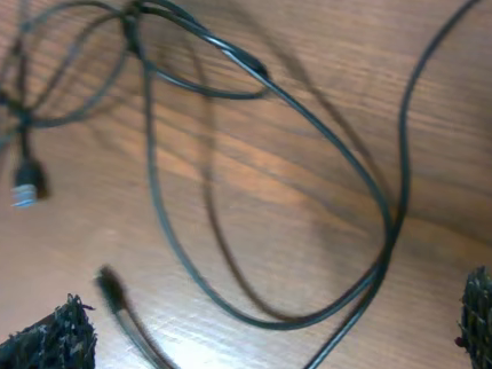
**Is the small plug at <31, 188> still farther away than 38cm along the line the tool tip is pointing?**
Nope.

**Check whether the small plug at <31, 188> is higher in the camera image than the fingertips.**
Yep.

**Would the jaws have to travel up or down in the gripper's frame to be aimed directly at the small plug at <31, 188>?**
Down.

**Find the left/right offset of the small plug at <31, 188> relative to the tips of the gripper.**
Left 6.5in.

